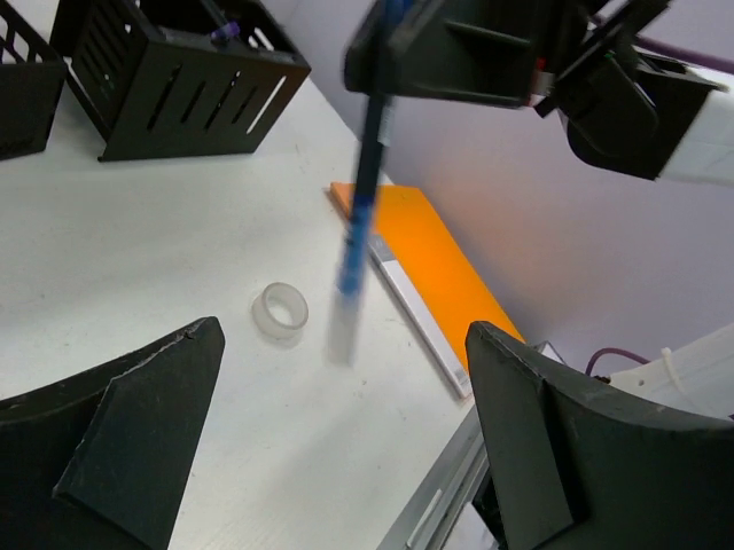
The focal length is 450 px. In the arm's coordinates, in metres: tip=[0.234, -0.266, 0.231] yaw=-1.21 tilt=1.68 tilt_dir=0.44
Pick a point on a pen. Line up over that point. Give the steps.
Pen: pixel (365, 195)
Where the gripper would land: (129, 514)
Error right in the image ≈ -0.013 m, ignoring height (the point only appears right of the landing spot because of the viewpoint)
Error up in the image ≈ 0.034 m
Image right, in the arm's axes = (cos(yaw), sin(yaw)) = (cos(-1.21), sin(-1.21)) = (0.353, -0.936)
Image up, in the arm's axes = (-sin(yaw), cos(yaw)) = (0.936, 0.353)
Move = error right × image right + error up × image up = -0.013 × (0.353, -0.936) + 0.034 × (0.936, 0.353) = (0.027, 0.024) m
Target = tip + move = (0.234, -0.266) + (0.027, 0.024) = (0.261, -0.242) m
Distance to move = √(0.027² + 0.024²) = 0.036 m
Lined up to begin with (within 0.02 m)? 0.036 ≥ 0.02, so no
